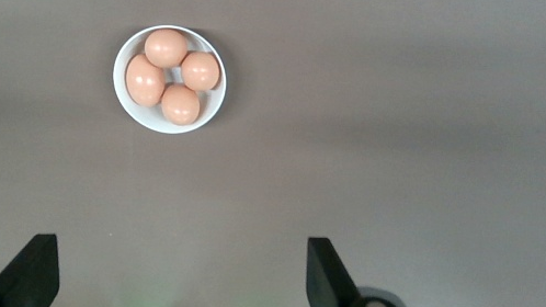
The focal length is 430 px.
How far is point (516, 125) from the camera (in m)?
0.48
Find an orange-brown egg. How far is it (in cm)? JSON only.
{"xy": [181, 101], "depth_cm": 45.2}
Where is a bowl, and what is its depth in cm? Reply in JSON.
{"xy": [147, 116], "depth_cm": 47.4}
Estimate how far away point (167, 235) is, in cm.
57.2
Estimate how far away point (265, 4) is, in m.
0.46
